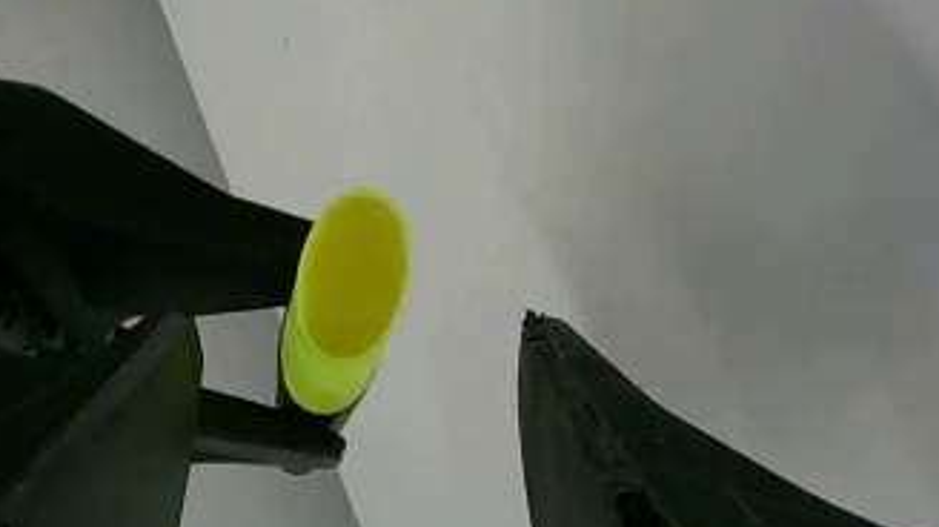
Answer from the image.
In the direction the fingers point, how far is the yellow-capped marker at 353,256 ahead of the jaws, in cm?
1.5cm
